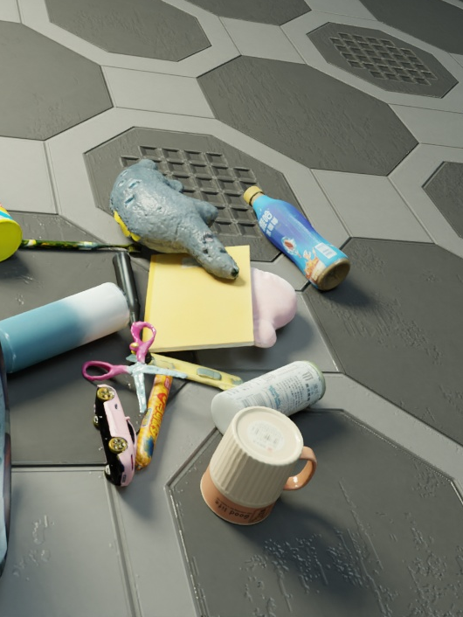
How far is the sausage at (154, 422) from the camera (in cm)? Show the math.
Opposite edges: (164, 375), (138, 470)
Physical span parallel to the image plane ~ 11.4 cm
Span in pixels = sqrt((164 - 138)**2 + (470 - 375)**2) = 98 px
Focal length ~ 800 px
Depth = focal length * physical span / span in pixels = 800 * 11.4 / 98 = 93.1 cm
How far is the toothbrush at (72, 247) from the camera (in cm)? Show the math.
Opposite edges: (20, 244), (139, 248)
Physical span parallel to the image plane ~ 17.0 cm
Span in pixels = sqrt((139 - 20)**2 + (248 - 244)**2) = 119 px
Depth = focal length * physical span / span in pixels = 800 * 17.0 / 119 = 114.3 cm
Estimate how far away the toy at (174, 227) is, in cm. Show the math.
Opposite edges: (114, 181), (239, 271)
Physical span parallel to the image plane ~ 22.8 cm
Span in pixels = sqrt((239 - 114)**2 + (271 - 181)**2) = 154 px
Depth = focal length * physical span / span in pixels = 800 * 22.8 / 154 = 118.4 cm
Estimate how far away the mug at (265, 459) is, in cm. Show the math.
Opposite edges: (205, 502), (297, 427)
Physical span parallel to the image plane ~ 12.8 cm
Span in pixels = sqrt((297 - 205)**2 + (502 - 427)**2) = 119 px
Depth = focal length * physical span / span in pixels = 800 * 12.8 / 119 = 86.1 cm
